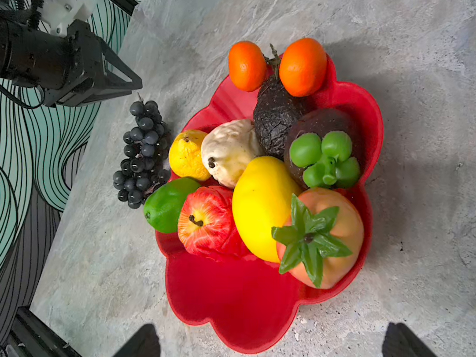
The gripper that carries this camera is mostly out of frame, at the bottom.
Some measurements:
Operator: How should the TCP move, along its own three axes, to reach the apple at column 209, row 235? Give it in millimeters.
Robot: left by 51 mm, then down by 77 mm, then forward by 148 mm
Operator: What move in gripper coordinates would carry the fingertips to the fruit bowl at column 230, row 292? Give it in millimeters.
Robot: left by 35 mm, then down by 130 mm, then forward by 137 mm
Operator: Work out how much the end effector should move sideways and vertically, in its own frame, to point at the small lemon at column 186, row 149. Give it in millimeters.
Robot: left by 88 mm, then down by 35 mm
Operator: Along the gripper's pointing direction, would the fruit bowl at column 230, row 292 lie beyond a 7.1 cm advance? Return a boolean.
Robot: true
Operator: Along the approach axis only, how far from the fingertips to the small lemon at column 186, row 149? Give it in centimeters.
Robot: approximately 23.2 cm
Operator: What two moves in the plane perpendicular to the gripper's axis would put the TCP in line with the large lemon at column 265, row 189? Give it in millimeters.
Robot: left by 2 mm, then down by 32 mm
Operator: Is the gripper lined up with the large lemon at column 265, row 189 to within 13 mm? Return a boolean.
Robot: false
